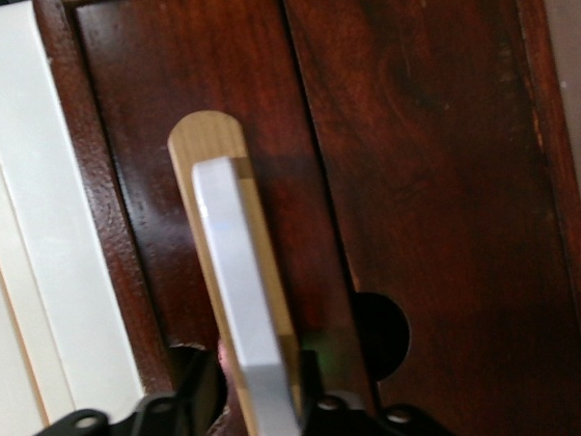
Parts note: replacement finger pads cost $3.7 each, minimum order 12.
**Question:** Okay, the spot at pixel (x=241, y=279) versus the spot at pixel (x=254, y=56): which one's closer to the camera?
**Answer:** The spot at pixel (x=241, y=279)

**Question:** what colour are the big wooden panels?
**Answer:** dark reddish brown

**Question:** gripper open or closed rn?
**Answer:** It's not fully closed; the fingers are apart, with a long bar between them.

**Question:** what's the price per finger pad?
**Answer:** $3.7 each

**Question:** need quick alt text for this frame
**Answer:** A blurry view of a long, round-ended strip with a bar on top, in front of wooden panels with a round hole.

